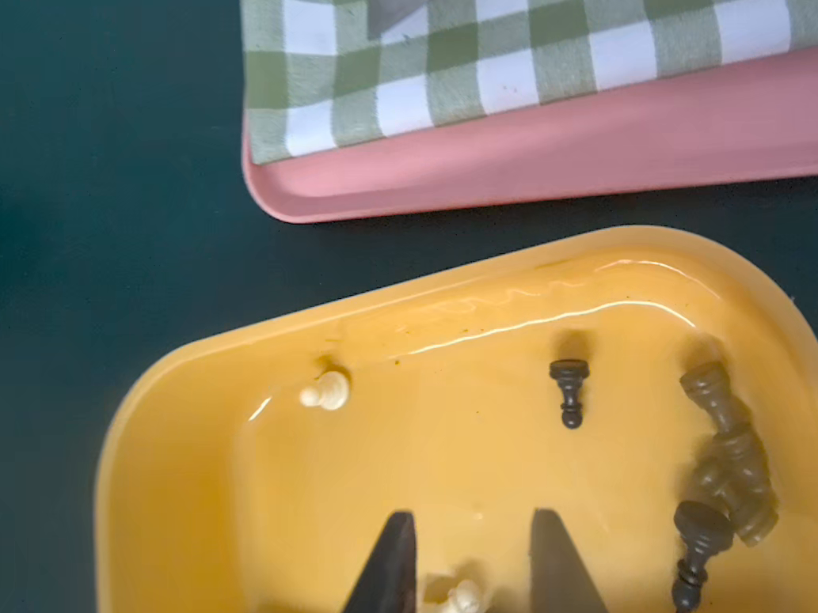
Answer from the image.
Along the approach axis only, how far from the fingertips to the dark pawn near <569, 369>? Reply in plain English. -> Approx. 10.7 centimeters.
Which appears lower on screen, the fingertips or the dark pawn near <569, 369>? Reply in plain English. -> The fingertips are lower in the camera image.
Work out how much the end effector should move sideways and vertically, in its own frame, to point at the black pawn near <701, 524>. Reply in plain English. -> You'd move 8.6 centimeters to the right and 7.9 centimeters down.
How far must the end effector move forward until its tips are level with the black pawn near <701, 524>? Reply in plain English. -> Looks like 6.5 centimeters.
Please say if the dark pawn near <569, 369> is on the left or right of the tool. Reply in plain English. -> Pretty sure it's right.
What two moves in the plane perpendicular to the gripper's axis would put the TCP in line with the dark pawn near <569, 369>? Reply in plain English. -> The in-plane displacement from the gripper axis to the dark pawn near <569, 369> amounts to 4.4 centimeters to the right and 4.8 centimeters down.
